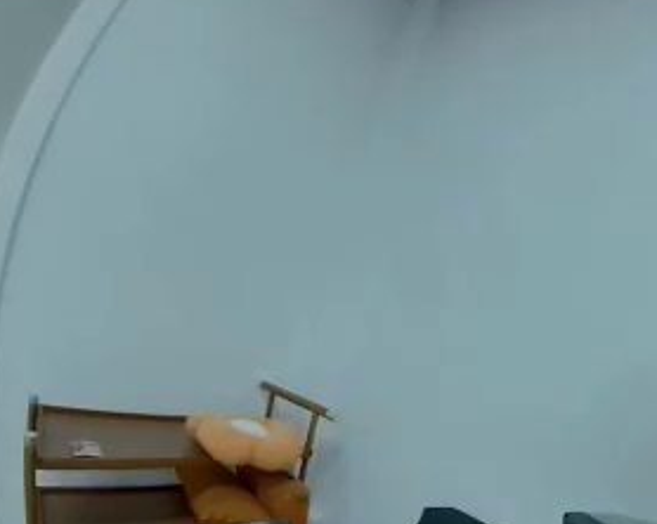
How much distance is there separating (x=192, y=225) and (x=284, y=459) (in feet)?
2.26

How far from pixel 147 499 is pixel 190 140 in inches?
38.72

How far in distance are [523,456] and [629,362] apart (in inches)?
11.92

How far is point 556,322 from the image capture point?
25.65 inches

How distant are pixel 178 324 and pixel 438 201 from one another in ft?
2.73

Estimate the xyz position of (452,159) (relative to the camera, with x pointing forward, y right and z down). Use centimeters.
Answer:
(107.1, 36.5, -33.0)

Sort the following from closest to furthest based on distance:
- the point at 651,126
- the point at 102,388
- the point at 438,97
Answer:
the point at 651,126 < the point at 102,388 < the point at 438,97

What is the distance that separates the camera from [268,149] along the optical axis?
119.3 cm

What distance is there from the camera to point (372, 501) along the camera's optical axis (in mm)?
854

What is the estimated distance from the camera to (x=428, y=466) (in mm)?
761

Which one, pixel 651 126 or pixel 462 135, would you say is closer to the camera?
pixel 651 126

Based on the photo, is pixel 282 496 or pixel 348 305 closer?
pixel 282 496

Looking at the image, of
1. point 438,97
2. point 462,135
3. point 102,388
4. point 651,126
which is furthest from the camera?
point 438,97

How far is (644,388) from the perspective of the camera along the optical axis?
46.1 centimetres

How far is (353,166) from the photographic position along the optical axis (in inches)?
54.19

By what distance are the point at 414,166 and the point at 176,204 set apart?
0.74 m

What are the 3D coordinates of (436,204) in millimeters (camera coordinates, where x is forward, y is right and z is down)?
(1056, 313, -182)

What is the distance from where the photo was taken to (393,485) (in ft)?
2.69

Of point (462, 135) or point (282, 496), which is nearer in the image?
point (282, 496)

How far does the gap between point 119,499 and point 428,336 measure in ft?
3.07

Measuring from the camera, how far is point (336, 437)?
104.8 centimetres

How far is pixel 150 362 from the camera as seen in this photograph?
98.1 centimetres

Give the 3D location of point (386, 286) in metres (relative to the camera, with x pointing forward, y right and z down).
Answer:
(1.093, 0.174, 0.073)
